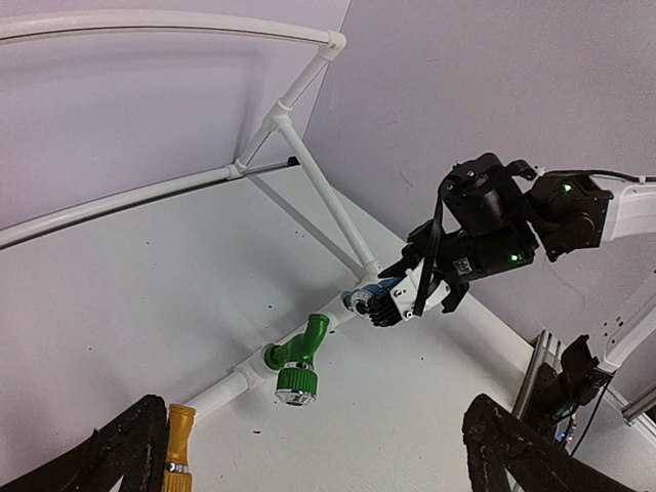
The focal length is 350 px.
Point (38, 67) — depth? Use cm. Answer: I'd estimate 33.7 cm.
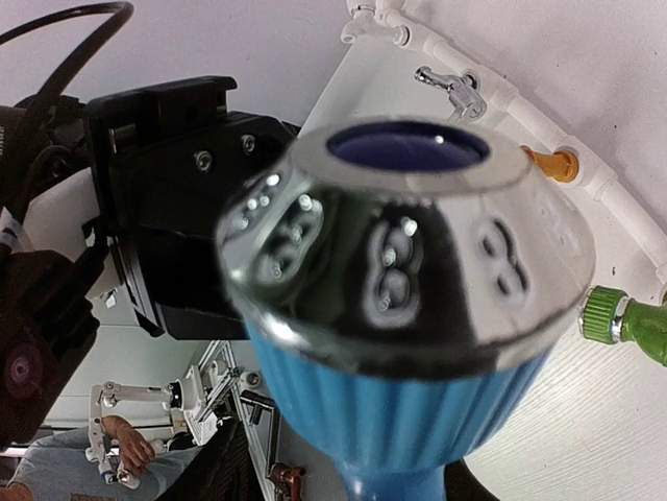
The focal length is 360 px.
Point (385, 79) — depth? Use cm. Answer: I'd estimate 53.6 cm.
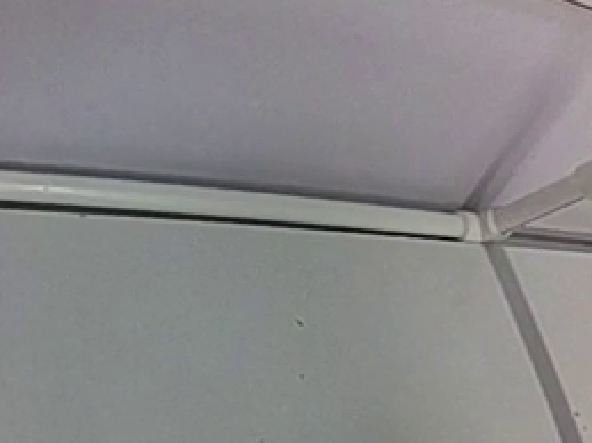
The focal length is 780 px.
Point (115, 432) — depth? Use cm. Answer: I'd estimate 48.3 cm.
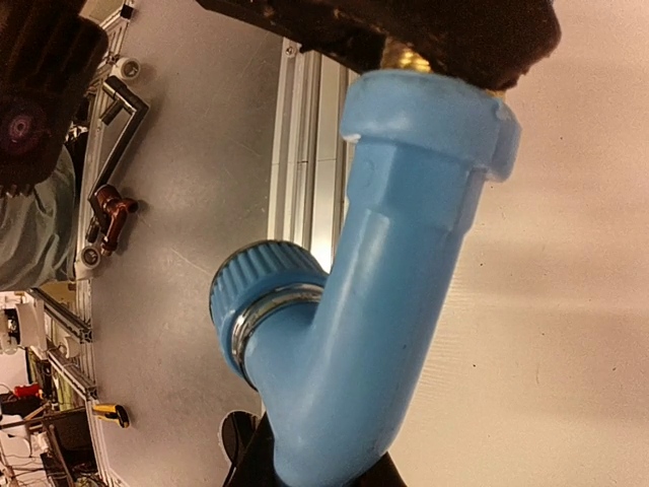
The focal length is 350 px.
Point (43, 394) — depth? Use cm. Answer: I'd estimate 313.8 cm.
